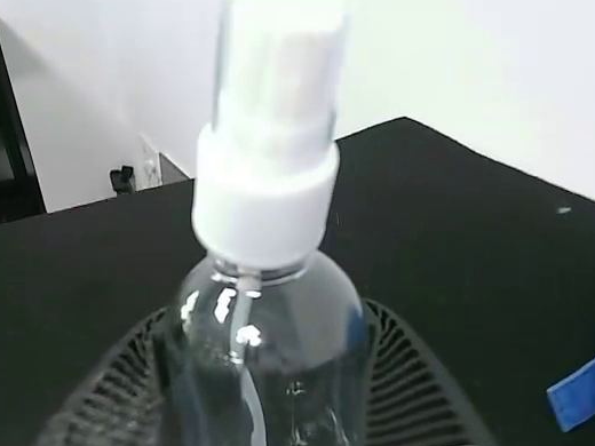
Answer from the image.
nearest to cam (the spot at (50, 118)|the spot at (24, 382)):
the spot at (24, 382)
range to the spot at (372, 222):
31.1 cm
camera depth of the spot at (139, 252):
27.8 cm
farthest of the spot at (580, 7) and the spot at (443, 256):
the spot at (580, 7)
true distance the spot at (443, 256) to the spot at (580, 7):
20.9 cm
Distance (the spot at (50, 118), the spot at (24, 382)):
105.7 cm
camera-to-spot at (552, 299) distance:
25.9 cm
